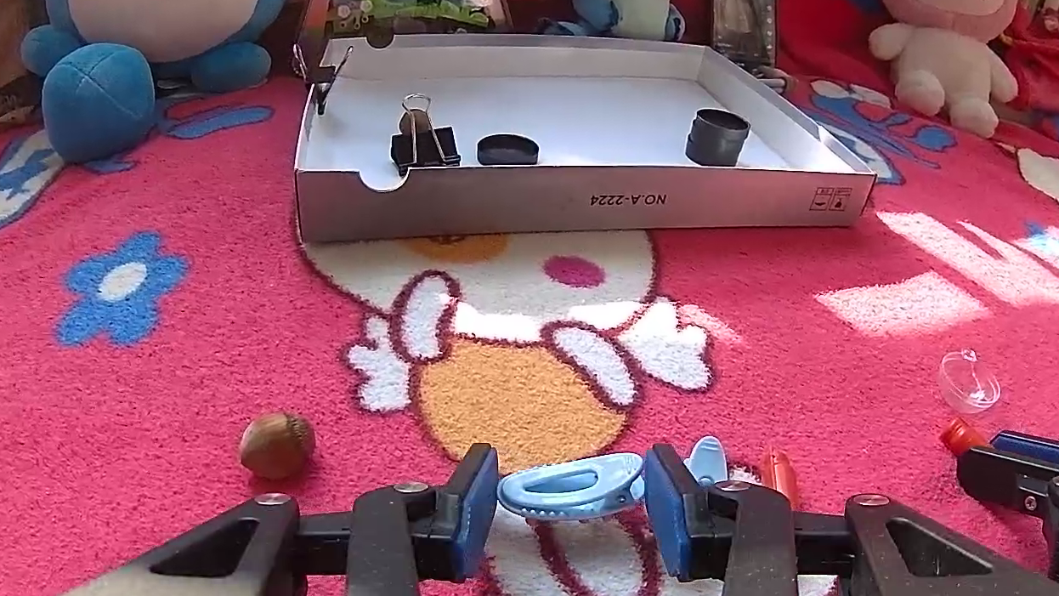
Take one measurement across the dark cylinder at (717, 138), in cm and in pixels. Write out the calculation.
Real size: about 3.3 cm
Endpoints: (690, 131), (743, 146)
Size in pixels = sqrt((743 - 690)^2 + (146 - 131)^2) = 55 px
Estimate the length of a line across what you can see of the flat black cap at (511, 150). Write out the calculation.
Real size: about 3.4 cm
Endpoints: (477, 150), (538, 150)
Size in pixels = 538 - 477 = 61 px
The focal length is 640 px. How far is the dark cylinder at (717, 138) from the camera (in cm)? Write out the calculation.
Distance = focal length * real size / size in pixels = 640 * 3.3 / 55 = 38.4 cm
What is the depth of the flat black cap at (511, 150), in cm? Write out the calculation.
Distance = focal length * real size / size in pixels = 640 * 3.4 / 61 = 35.7 cm
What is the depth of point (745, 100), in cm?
44.4
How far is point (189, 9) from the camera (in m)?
0.348
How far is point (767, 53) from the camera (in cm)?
58.7
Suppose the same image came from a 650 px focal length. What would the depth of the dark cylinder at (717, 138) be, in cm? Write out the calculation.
Distance = focal length * real size / size in pixels = 650 * 3.3 / 55 = 39.0 cm
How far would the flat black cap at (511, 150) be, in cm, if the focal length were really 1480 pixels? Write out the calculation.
Distance = focal length * real size / size in pixels = 1480 * 3.4 / 61 = 82.5 cm
